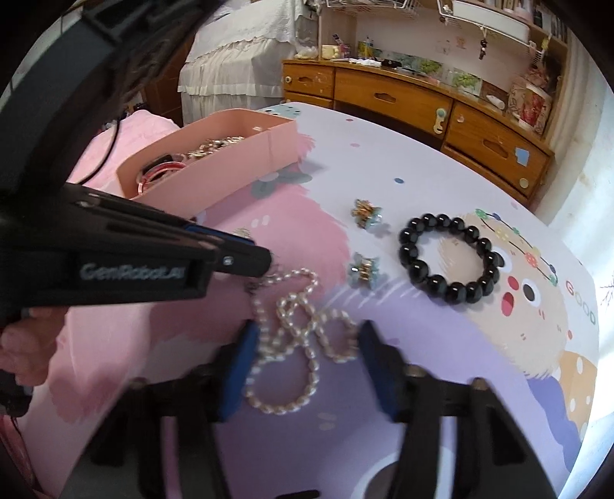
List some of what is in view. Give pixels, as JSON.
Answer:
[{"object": "pearl necklace", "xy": [303, 338]}]

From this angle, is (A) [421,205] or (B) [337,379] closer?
(B) [337,379]

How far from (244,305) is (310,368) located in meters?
0.055

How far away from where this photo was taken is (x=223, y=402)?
2.52 inches

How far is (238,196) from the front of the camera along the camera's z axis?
20.4cm

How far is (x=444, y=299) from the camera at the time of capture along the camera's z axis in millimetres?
137

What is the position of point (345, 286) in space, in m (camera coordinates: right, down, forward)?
(0.023, 0.014, 0.147)

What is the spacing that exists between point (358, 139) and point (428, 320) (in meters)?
0.260

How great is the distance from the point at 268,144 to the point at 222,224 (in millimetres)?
89

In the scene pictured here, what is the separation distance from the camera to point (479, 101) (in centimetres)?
45.8

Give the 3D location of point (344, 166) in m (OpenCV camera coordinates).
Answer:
(0.039, -0.106, 0.237)

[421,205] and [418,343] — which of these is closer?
[418,343]

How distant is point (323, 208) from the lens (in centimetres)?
19.3

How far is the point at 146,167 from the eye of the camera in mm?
215

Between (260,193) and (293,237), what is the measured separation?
0.217 feet

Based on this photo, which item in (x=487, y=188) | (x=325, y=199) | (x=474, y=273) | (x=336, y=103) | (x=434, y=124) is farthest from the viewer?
(x=336, y=103)

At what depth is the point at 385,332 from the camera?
12.7cm

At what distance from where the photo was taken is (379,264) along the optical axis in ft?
0.517
